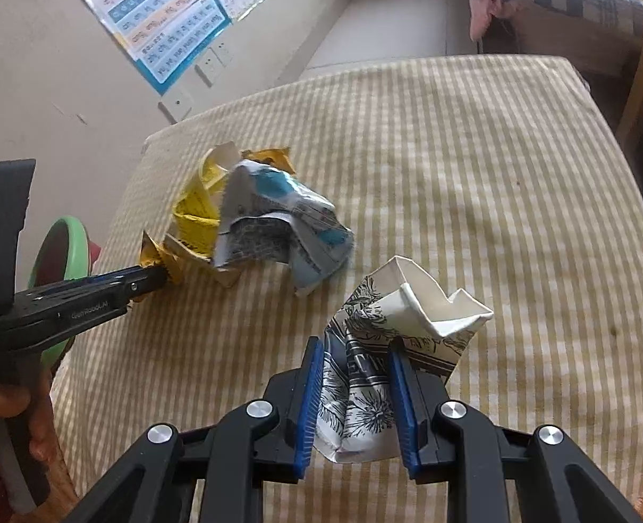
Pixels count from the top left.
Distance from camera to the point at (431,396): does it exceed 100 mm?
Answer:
No
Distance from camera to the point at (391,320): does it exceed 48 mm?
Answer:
Yes
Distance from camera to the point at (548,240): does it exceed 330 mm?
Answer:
No
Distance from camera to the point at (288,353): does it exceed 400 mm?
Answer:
No
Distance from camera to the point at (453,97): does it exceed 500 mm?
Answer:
No
